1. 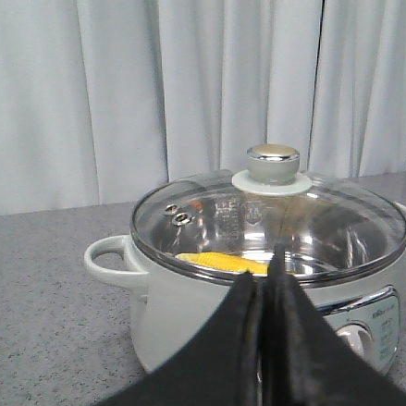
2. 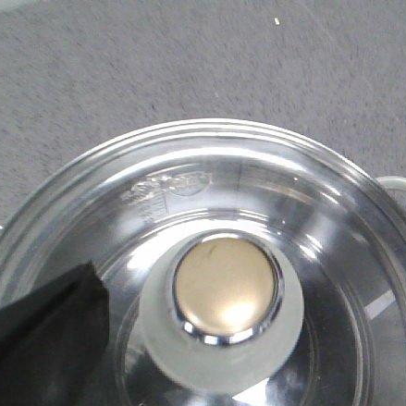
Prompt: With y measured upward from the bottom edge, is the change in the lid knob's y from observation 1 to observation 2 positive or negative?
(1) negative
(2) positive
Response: (1)

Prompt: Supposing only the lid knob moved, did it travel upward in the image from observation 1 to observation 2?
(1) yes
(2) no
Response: (2)

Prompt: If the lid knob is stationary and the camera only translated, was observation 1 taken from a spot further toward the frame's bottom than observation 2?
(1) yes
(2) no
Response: (1)

